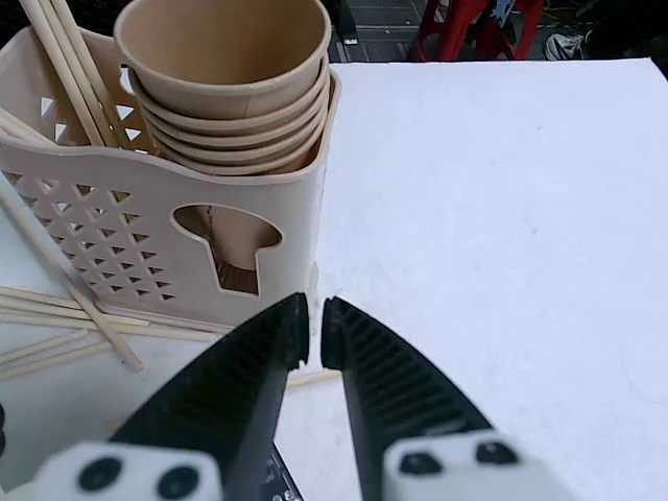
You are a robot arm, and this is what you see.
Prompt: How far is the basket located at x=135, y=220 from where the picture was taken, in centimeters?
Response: 21.7 cm

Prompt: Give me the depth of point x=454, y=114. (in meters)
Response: 0.439 m

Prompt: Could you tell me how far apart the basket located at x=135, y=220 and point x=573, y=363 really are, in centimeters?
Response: 27.6 cm

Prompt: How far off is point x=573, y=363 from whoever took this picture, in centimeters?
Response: 30.7 cm

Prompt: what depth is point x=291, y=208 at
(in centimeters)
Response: 19.6 cm

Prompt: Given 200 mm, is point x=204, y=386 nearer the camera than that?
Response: yes

